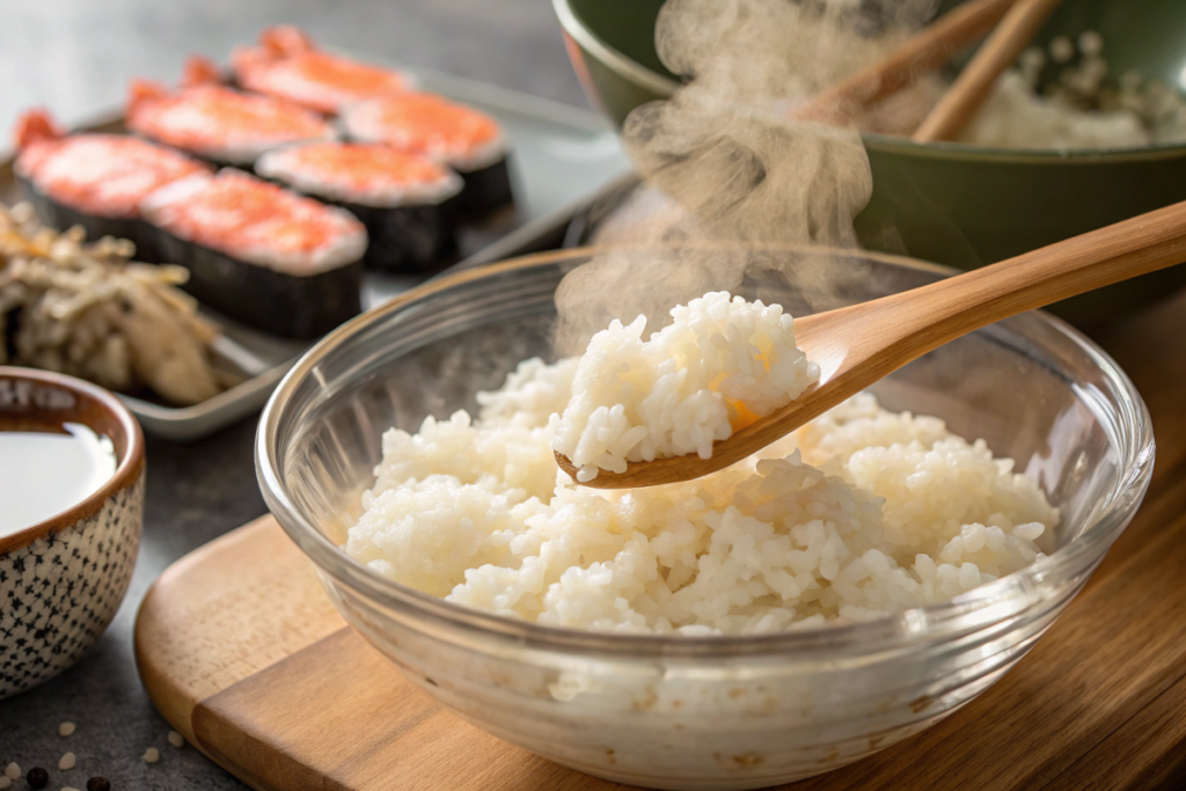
The true length of the white steamed rice at (695, 534), not its pixel size, is 134 mm.
The white steamed rice at (695, 534) has a depth from the camera of 300 mm.
